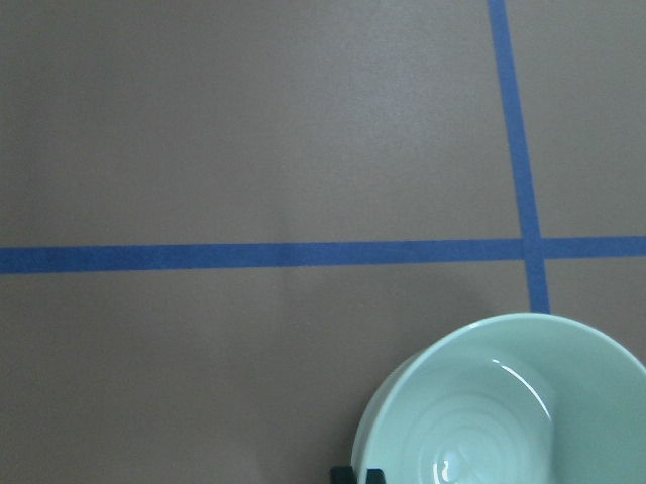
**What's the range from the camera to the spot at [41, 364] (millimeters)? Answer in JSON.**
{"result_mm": 171}

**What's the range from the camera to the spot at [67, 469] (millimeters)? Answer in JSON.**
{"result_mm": 168}

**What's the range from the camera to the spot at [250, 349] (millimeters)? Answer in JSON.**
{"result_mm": 185}

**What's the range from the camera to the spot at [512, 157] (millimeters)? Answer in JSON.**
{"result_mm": 225}

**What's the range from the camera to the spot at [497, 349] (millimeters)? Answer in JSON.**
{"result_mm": 198}

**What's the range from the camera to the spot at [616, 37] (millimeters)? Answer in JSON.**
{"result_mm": 254}

